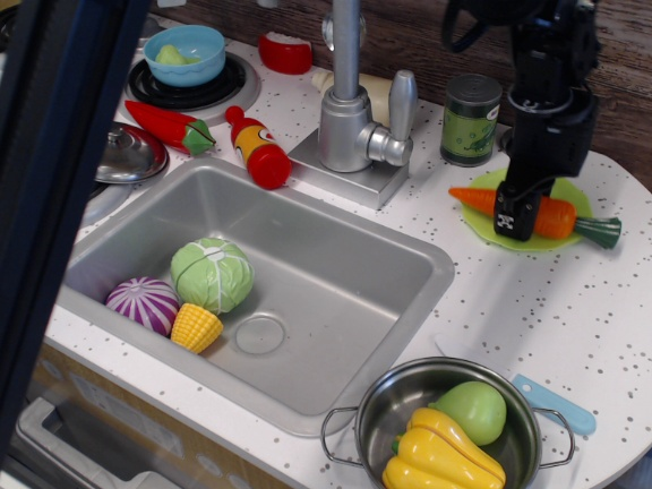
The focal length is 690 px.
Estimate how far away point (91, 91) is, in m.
0.155
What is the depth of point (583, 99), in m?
0.436
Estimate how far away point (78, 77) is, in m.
0.151
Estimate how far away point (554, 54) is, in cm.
40.7
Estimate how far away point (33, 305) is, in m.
0.170
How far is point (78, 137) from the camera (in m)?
0.158
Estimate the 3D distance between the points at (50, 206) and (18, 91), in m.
0.026
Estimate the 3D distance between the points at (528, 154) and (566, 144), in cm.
2.8
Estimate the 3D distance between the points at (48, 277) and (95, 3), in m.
0.066
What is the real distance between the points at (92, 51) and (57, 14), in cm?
1.0
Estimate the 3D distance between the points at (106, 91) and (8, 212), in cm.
3.5
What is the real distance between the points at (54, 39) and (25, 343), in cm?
7.6
